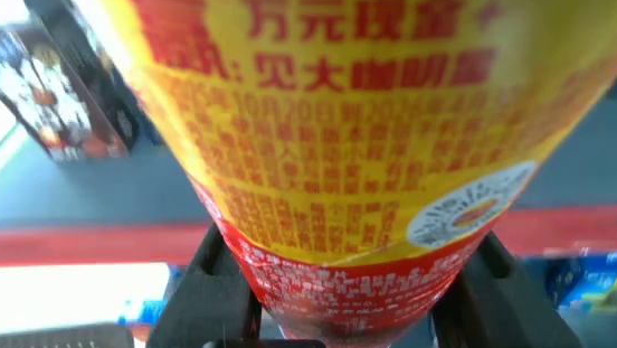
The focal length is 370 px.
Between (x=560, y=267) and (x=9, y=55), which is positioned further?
(x=560, y=267)

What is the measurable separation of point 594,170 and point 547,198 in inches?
2.19

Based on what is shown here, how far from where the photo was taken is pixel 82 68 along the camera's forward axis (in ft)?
1.11

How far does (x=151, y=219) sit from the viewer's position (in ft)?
1.08

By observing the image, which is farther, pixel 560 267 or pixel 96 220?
pixel 560 267

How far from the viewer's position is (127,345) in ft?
0.99

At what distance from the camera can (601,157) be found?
316mm

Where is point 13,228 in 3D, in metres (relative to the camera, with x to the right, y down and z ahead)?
(-0.276, 0.051, 0.340)

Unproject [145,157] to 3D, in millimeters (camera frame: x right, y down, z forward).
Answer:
(-174, -18, 394)

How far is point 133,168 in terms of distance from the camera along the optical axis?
0.39 metres

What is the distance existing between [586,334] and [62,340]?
0.72 metres

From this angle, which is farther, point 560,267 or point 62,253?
point 560,267

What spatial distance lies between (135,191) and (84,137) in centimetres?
8.7

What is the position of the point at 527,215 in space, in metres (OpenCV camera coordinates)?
(0.177, 0.034, 0.292)

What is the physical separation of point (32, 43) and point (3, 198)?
0.17 meters

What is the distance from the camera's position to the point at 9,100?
0.34 m

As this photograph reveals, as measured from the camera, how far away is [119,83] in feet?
1.15

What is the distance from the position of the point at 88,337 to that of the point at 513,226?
371 mm

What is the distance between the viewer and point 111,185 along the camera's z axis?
14.59 inches

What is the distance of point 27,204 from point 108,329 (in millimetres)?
158

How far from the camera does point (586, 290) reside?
1.764ft
